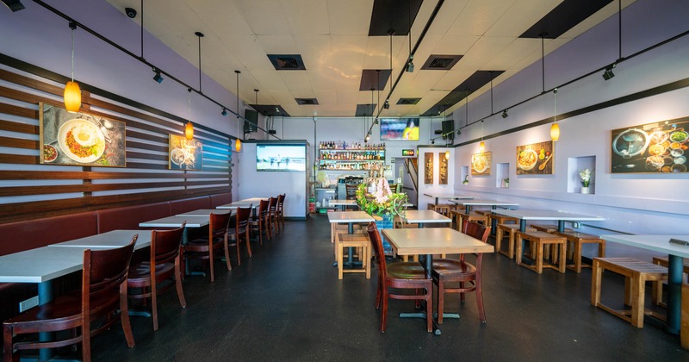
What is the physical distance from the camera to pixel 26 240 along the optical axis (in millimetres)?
2695

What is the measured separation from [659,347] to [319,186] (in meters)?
9.12

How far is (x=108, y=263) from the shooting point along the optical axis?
6.27 feet

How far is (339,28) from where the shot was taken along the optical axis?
4336 mm

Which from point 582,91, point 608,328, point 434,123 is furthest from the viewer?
point 434,123

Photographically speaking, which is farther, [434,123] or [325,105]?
[434,123]

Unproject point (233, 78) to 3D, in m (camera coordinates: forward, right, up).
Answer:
(6.60, -2.82, 2.60)

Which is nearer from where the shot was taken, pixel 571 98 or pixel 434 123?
pixel 571 98

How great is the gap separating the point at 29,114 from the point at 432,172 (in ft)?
32.5

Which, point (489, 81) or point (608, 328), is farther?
point (489, 81)

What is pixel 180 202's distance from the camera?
17.1 feet

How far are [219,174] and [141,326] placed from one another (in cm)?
508

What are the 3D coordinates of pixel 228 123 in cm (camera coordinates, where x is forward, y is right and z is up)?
(782, -350, 173)

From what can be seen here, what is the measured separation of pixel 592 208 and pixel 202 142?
8.17 meters

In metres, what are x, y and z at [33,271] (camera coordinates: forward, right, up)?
(1.76, -2.12, -0.62)

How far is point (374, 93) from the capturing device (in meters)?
7.59

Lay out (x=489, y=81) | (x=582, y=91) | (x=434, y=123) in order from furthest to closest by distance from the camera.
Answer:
(x=434, y=123) → (x=489, y=81) → (x=582, y=91)

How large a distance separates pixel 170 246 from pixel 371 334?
7.22ft

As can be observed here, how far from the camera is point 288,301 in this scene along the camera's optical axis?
317cm

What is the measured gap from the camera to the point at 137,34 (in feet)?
14.1

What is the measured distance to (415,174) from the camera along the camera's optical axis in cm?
1194

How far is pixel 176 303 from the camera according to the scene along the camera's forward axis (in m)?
3.09

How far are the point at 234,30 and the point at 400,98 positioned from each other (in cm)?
518
